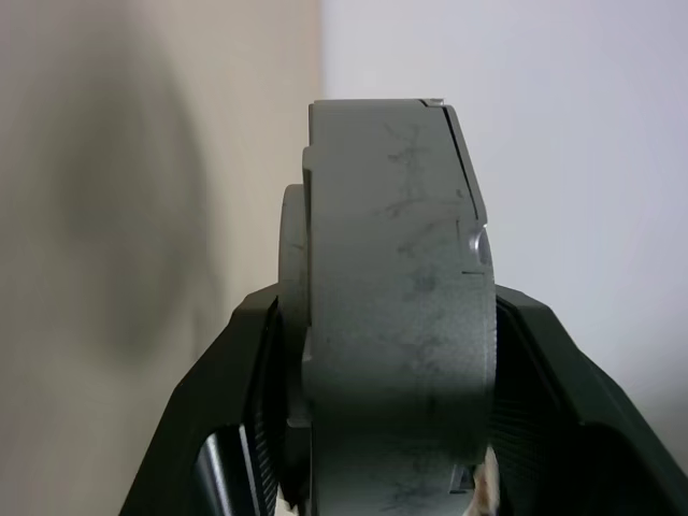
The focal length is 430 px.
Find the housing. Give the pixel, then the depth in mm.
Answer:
(400,301), 66 mm

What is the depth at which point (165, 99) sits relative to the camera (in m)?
0.16

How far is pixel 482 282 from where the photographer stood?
0.07 meters

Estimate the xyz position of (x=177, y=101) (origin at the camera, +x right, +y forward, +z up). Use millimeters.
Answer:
(-67, 172, 64)

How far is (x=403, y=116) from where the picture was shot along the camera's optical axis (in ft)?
0.28

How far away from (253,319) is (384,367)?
0.03 metres

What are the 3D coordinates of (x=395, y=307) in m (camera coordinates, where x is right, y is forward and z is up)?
(0.008, 0.066, -0.007)

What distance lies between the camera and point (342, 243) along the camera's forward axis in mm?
70

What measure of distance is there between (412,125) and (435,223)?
0.081 ft

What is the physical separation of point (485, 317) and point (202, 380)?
0.04 meters

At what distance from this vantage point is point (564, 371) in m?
0.06

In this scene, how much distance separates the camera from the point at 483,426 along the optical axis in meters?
0.07

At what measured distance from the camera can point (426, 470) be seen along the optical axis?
0.231 ft

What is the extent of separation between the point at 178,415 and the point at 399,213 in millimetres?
47

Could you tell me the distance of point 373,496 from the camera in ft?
0.24
